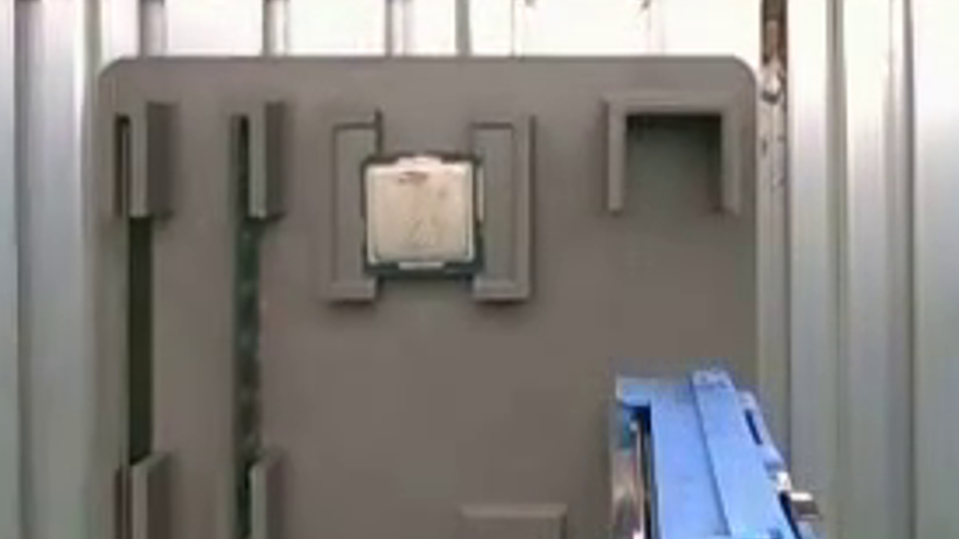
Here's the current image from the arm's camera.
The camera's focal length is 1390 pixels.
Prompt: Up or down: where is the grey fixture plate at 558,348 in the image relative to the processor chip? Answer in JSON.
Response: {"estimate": "down"}

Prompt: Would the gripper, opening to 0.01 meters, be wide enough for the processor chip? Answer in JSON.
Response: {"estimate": false}

